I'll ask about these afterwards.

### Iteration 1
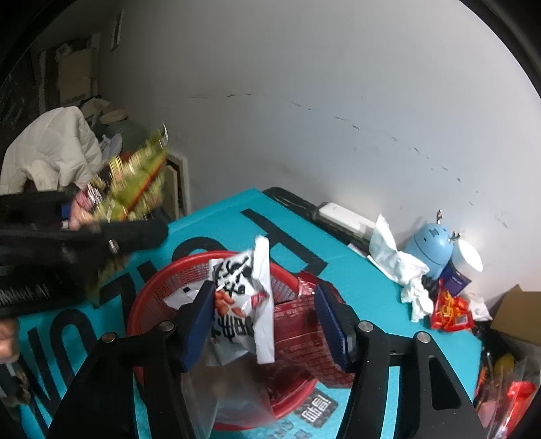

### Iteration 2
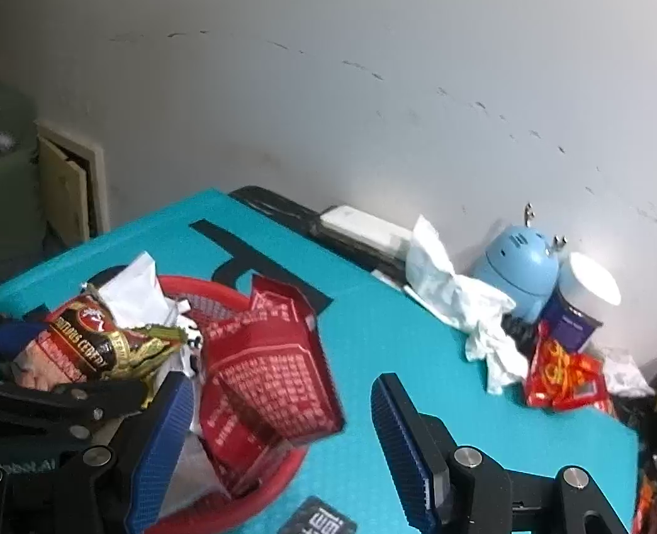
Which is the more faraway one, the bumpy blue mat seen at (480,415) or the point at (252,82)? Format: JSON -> {"value": "point at (252,82)"}
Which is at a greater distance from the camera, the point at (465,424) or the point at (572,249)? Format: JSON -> {"value": "point at (572,249)"}
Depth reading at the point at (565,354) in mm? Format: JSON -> {"value_mm": 323}
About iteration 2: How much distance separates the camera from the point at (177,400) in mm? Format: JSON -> {"value_mm": 97}
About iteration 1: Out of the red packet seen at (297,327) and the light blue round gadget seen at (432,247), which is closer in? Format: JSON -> {"value": "red packet"}
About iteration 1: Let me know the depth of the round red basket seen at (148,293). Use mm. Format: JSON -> {"value_mm": 170}
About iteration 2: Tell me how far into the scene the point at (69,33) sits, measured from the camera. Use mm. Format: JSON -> {"value_mm": 607}
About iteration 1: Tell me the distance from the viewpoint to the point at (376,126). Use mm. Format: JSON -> {"value_mm": 295}
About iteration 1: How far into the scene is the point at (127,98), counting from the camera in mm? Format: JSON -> {"value_mm": 942}
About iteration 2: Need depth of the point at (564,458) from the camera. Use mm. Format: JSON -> {"value_mm": 259}
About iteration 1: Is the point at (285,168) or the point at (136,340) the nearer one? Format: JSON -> {"value": "point at (136,340)"}
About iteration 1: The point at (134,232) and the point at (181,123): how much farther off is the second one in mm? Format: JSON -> {"value_mm": 577}
